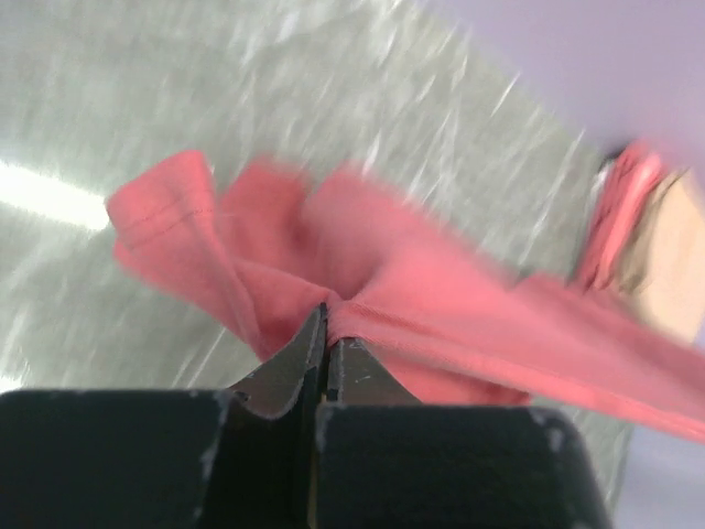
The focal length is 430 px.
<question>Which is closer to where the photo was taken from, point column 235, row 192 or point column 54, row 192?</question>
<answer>Of point column 54, row 192 and point column 235, row 192, the one nearer the lens is point column 54, row 192.</answer>
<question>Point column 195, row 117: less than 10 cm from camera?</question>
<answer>No</answer>
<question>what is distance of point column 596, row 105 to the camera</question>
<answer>Measured from the camera, point column 596, row 105 is 54.8 cm away.</answer>
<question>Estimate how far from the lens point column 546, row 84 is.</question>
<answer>The scene depth at point column 546, row 84 is 53.9 cm.</answer>
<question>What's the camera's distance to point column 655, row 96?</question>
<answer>The camera sees point column 655, row 96 at a depth of 50.1 cm.</answer>
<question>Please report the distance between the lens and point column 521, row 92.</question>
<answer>Point column 521, row 92 is at a depth of 53.5 cm.</answer>
